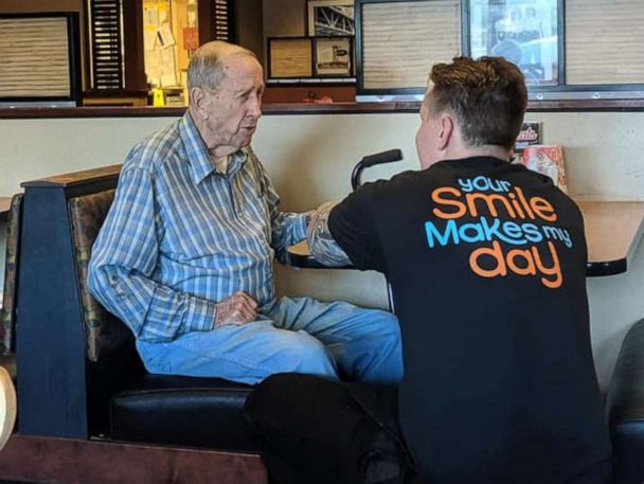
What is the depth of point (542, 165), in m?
2.777
